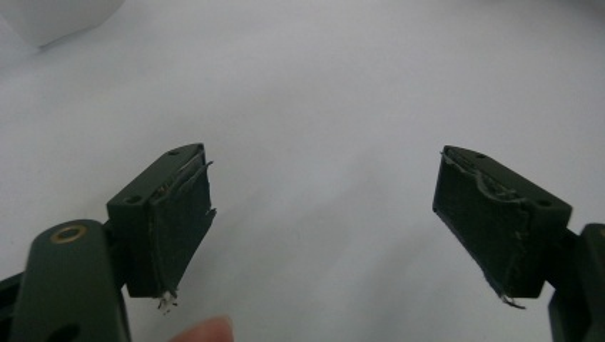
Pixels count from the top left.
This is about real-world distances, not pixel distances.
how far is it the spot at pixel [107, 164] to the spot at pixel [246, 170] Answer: Roughly 0.056 metres.
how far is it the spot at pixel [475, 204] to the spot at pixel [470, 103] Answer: Roughly 0.119 metres.
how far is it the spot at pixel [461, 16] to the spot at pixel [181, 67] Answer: Roughly 0.198 metres.
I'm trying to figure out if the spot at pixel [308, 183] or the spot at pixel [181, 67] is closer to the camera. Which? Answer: The spot at pixel [308, 183].
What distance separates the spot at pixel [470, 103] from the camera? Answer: Roughly 0.179 metres.
